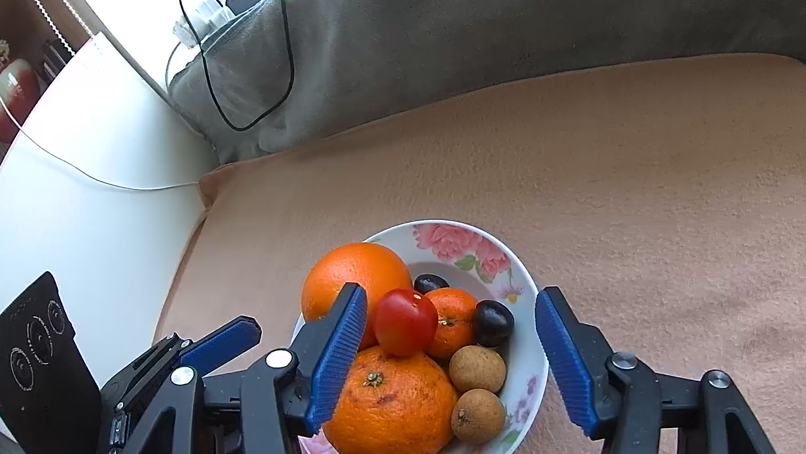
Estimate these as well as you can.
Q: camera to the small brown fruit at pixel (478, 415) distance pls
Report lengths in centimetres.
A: 13.2 centimetres
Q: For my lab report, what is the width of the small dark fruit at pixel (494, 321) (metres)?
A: 0.021 metres
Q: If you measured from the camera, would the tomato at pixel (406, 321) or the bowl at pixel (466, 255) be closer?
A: the tomato
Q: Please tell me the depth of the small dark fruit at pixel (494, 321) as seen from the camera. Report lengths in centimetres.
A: 16.5 centimetres
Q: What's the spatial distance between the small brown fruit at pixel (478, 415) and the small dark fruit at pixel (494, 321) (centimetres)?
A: 4.9 centimetres
